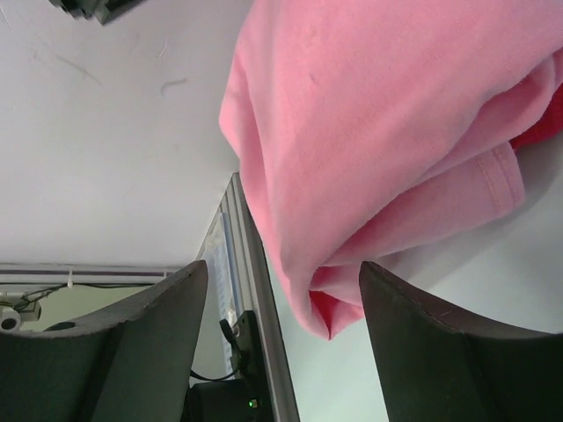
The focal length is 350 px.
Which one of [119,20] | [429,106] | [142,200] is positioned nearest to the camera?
[429,106]

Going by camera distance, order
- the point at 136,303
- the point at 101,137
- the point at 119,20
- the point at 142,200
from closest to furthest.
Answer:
the point at 136,303 → the point at 119,20 → the point at 101,137 → the point at 142,200

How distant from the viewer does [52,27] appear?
327 millimetres

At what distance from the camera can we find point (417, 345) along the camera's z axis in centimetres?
8.1

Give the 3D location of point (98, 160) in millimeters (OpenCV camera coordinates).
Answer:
(-266, -75, 484)

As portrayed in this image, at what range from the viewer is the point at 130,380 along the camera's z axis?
7.7 cm

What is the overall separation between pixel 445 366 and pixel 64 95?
46.0cm

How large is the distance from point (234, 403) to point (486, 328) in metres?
0.330

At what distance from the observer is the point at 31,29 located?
0.325 m

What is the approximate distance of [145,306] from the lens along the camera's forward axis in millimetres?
86

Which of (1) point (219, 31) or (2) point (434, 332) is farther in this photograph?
(1) point (219, 31)

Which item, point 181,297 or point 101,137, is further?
point 101,137

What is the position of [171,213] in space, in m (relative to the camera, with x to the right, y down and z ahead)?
(-0.209, 0.000, 0.627)

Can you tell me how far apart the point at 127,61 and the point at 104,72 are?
0.031 meters

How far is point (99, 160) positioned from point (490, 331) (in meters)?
0.525

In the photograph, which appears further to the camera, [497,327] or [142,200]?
[142,200]

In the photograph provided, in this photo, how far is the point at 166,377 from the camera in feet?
0.321

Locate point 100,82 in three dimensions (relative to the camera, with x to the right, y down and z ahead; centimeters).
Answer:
(-20.9, -14.8, 38.6)

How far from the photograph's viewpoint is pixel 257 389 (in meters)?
0.344

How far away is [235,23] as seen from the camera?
363mm

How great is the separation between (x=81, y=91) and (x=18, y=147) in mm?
129

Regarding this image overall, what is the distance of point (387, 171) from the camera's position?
0.428ft
